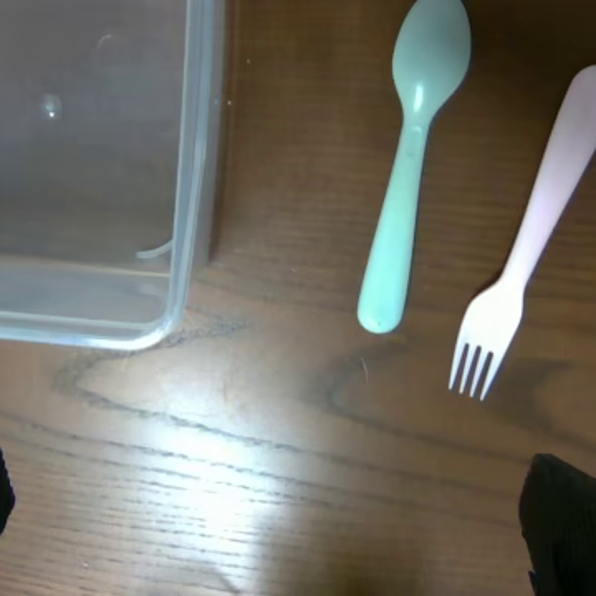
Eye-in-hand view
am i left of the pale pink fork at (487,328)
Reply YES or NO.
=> YES.
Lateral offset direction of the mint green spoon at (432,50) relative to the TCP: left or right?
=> Right.
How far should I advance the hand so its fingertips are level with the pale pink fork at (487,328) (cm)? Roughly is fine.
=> 16 cm.
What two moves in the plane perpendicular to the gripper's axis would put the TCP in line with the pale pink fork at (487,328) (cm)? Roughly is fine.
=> Right: 11 cm, down: 5 cm.
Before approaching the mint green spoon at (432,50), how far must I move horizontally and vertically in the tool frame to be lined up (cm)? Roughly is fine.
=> Right: 8 cm, up: 7 cm.
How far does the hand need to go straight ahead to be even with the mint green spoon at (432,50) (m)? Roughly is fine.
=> 0.19 m.
